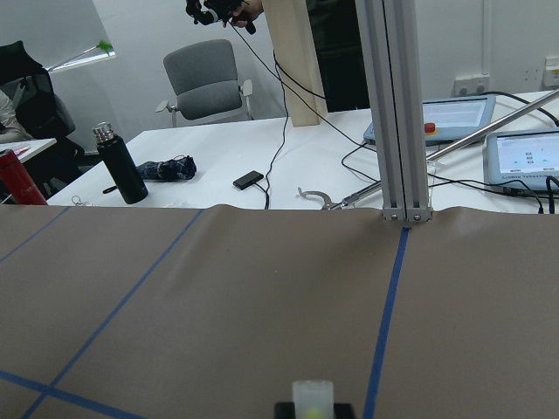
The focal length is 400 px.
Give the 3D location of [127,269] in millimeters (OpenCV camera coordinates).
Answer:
(-263, 106, 699)

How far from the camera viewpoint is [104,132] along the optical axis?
1.053 metres

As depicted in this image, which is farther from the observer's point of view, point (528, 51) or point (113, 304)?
point (528, 51)

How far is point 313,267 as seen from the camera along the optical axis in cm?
58.1

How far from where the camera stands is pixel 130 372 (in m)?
0.508

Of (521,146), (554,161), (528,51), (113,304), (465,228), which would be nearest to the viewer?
(465,228)

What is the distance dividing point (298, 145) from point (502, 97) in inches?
21.96

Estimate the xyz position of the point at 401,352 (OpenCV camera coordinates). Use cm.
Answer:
(13.1, 15.6, 43.4)

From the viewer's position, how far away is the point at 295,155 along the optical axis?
3.725ft

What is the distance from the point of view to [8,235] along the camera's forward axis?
944mm

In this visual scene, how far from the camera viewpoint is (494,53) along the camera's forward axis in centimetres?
210.3

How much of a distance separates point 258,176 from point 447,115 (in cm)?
50.9

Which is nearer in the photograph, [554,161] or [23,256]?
[554,161]

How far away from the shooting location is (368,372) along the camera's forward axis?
1.393ft

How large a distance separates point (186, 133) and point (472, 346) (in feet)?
4.311

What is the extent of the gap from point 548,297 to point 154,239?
2.035ft

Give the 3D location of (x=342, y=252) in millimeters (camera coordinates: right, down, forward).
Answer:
(92, 66, 591)

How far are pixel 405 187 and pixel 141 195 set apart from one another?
81.7 centimetres

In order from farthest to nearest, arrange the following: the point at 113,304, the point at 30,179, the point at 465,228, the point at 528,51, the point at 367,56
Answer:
the point at 528,51 > the point at 30,179 > the point at 113,304 > the point at 465,228 > the point at 367,56

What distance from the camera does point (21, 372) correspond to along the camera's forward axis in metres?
0.557

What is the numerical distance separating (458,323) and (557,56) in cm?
216.9

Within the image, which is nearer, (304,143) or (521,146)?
(521,146)

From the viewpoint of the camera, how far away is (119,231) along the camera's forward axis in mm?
820
